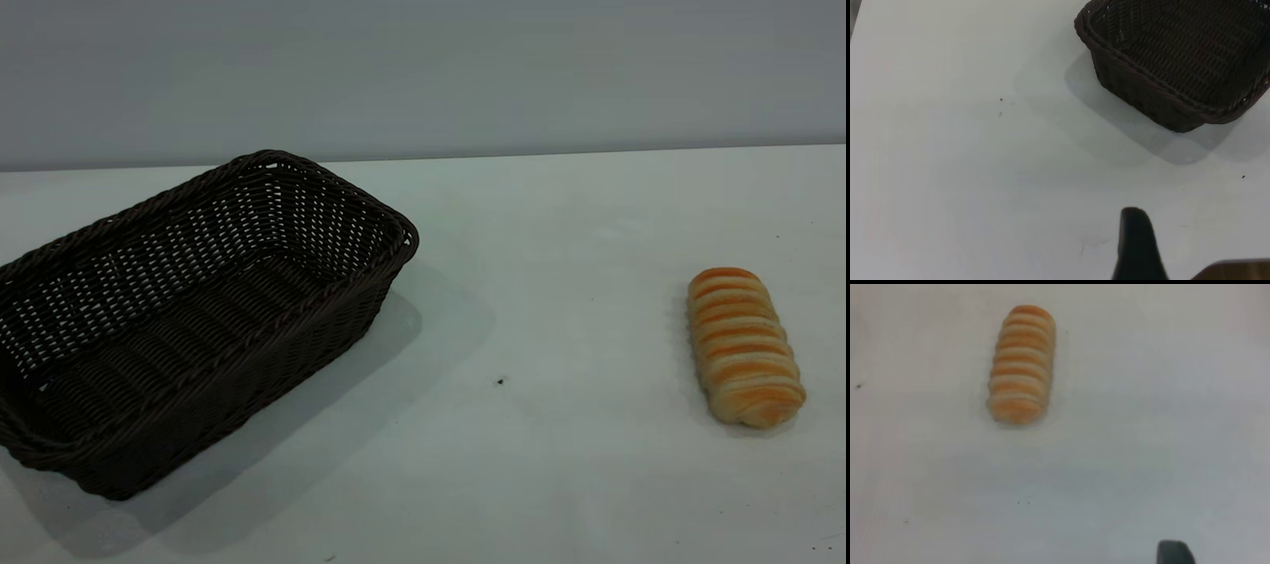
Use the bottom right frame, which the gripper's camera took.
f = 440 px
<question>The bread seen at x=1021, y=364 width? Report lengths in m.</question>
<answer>My estimate is 0.063 metres.</answer>
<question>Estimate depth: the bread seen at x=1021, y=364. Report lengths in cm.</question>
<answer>That's 45.9 centimetres.</answer>
